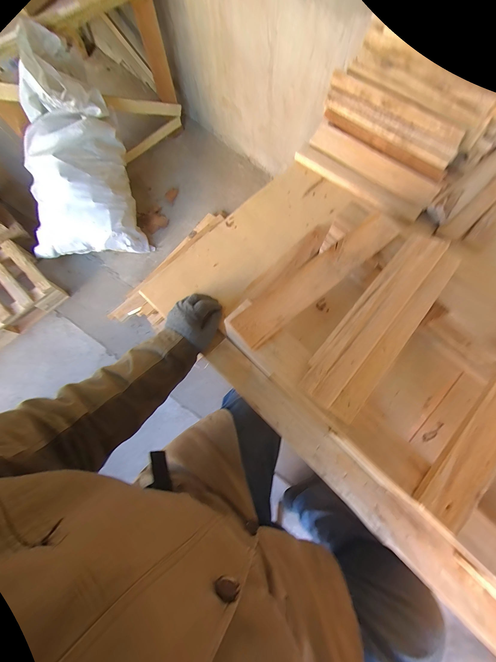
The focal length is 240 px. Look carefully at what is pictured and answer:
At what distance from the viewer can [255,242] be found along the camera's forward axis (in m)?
0.59

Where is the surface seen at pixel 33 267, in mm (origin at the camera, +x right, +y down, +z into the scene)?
(-1046, -311, 1172)

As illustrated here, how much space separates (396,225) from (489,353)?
0.29 m

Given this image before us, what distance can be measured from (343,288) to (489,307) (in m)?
0.29

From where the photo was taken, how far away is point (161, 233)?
4.498ft

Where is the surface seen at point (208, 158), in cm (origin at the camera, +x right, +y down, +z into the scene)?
(-24.4, -106.0, 147.6)

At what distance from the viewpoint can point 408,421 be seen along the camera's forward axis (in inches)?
18.40

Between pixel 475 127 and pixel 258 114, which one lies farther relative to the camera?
pixel 258 114

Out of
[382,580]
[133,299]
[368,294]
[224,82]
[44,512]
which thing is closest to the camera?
[44,512]

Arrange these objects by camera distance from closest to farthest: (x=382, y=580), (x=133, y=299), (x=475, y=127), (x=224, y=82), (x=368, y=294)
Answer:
(x=368, y=294) < (x=382, y=580) < (x=475, y=127) < (x=133, y=299) < (x=224, y=82)

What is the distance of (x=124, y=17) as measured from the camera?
1.41 metres

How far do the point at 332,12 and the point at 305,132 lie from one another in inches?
12.48

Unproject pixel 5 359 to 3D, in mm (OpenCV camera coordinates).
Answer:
(-1130, 133, 1118)

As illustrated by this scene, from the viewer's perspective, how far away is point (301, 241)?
0.56 m

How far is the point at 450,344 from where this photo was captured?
46.5 cm

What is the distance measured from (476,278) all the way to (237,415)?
62.9 cm

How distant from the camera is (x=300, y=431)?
17.74 inches

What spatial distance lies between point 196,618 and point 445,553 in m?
0.47

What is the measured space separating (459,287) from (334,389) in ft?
1.33

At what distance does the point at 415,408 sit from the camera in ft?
1.57

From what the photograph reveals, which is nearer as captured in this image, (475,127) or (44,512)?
(44,512)

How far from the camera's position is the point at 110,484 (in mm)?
248

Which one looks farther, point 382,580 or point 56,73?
point 56,73
